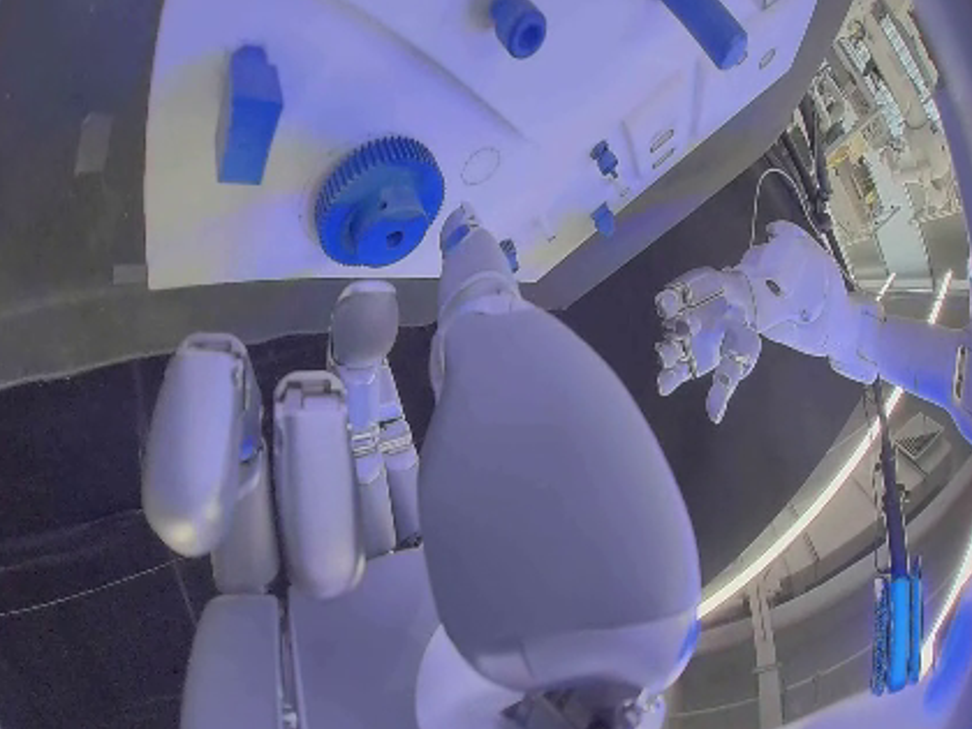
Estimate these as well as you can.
- the gear width: 0.056 m
- est. distance the short blue peg to the gear: 0.073 m
- the short blue peg camera range: 0.063 m
- farther from camera (the gear vs the small blue block): The gear
